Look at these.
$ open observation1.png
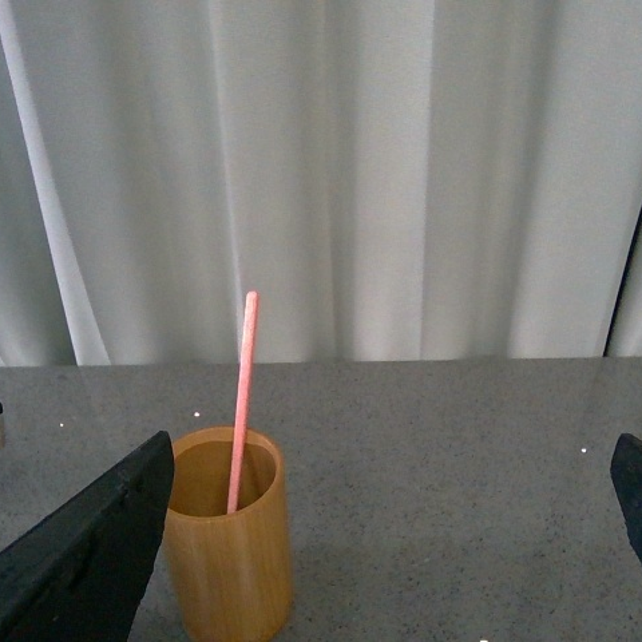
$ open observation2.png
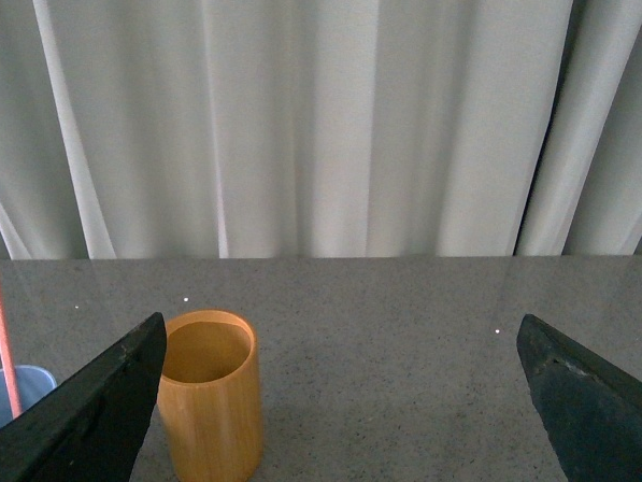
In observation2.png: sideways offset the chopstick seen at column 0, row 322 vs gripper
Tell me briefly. 23.4 cm to the left, roughly.
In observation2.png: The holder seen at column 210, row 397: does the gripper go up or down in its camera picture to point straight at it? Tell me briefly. I'd say down.
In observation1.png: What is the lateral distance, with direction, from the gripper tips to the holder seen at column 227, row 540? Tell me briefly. 6.9 cm to the left.
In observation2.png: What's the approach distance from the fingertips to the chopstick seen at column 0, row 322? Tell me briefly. Estimated 16.6 cm.
